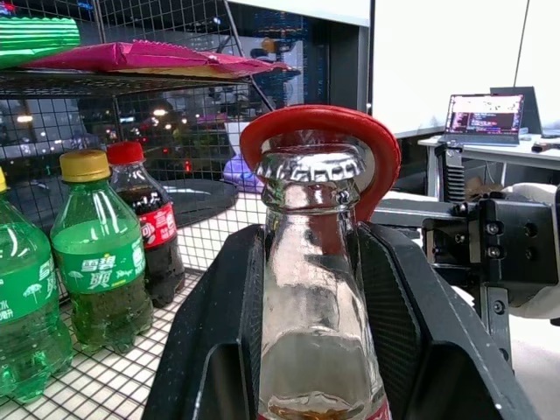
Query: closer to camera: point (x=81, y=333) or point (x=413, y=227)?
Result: point (x=413, y=227)
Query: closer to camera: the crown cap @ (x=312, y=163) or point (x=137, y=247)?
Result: crown cap @ (x=312, y=163)
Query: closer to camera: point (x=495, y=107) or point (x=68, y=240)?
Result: point (x=68, y=240)
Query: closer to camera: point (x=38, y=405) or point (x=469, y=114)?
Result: point (x=38, y=405)
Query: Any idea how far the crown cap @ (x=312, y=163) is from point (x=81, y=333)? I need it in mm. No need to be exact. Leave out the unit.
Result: 269
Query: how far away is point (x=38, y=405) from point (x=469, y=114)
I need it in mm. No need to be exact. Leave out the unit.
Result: 1753
